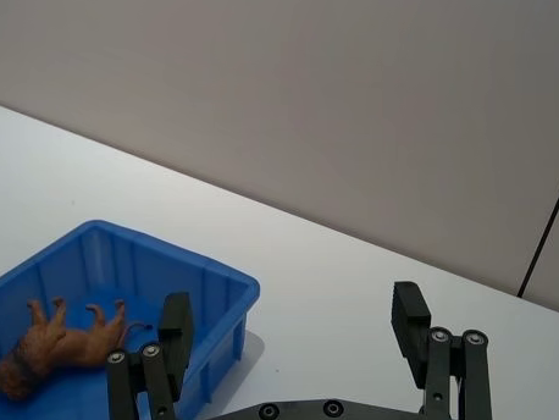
the spot at column 148, row 182 camera depth	647 mm
the spot at column 1, row 319 camera depth	366 mm
the spot at column 326, row 44 camera depth	495 mm
the spot at column 140, row 88 camera depth	650 mm
the spot at column 51, row 120 camera depth	774 mm
